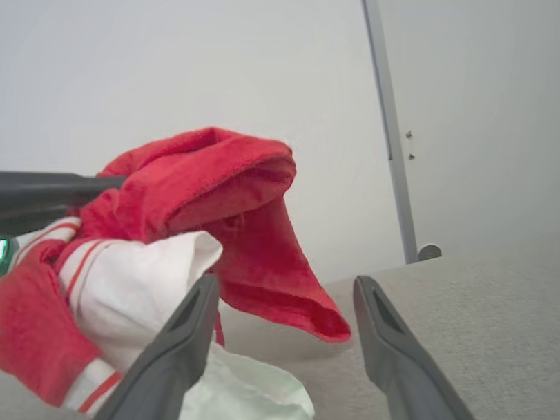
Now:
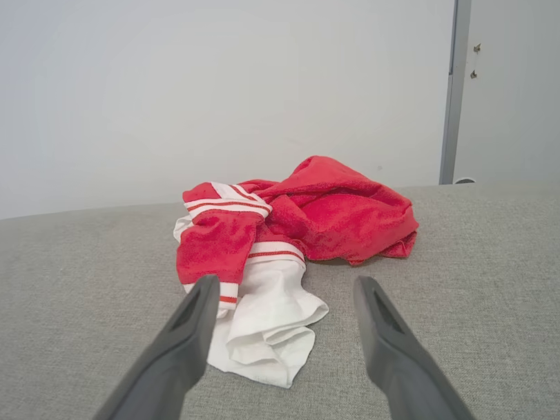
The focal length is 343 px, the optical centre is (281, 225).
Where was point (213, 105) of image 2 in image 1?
hidden
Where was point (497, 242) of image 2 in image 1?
[472, 328]
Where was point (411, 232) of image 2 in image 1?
hidden
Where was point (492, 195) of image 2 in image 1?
[458, 273]
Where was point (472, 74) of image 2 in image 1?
[410, 156]
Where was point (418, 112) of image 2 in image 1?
[374, 197]
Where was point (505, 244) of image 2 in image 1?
[480, 329]
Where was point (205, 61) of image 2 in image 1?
hidden
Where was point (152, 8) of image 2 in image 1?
[114, 144]
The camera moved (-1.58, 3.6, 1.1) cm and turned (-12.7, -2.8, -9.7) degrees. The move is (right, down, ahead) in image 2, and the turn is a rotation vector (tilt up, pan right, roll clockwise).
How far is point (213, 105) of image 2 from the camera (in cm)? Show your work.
Match in image 1: hidden, so can't triangulate
Depth ≈ 59.0 cm
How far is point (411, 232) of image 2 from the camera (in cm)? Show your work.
Match in image 1: hidden, so can't triangulate
Depth ≈ 29.3 cm
